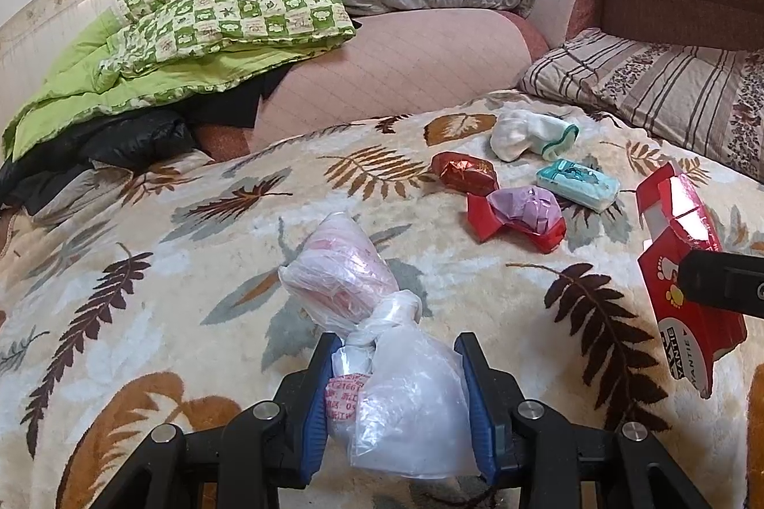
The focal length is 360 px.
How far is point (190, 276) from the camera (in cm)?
25.7
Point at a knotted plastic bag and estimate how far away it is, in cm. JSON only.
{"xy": [384, 358], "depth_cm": 9.5}
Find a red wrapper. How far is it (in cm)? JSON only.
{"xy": [465, 172], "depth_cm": 31.8}
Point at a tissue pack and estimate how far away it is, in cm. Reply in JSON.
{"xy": [577, 183], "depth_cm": 29.9}
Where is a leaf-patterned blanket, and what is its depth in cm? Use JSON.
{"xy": [142, 283], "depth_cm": 25.2}
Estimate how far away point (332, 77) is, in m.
0.565
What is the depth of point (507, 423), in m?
0.074
